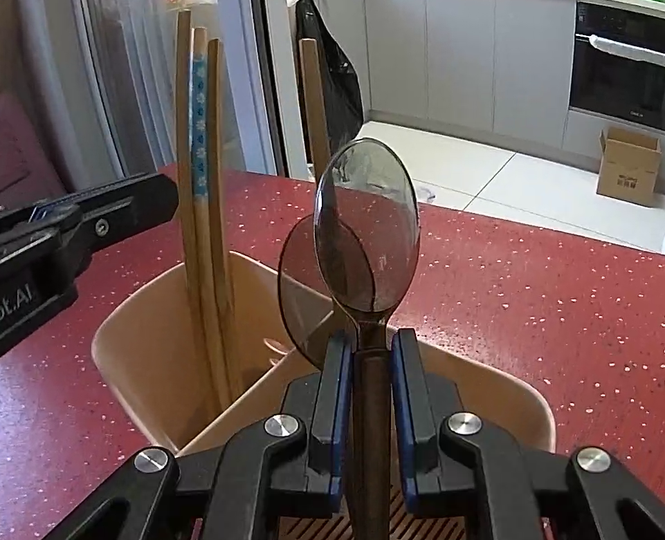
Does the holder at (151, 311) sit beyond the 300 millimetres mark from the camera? no
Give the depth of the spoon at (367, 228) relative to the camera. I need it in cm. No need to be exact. roughly 12 centimetres
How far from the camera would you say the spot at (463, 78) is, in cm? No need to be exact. roughly 170 centimetres
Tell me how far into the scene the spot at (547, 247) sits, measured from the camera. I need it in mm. roughly 361 millimetres
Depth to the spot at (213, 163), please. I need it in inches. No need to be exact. roughly 7 inches
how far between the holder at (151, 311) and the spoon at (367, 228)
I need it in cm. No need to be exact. roughly 10 centimetres
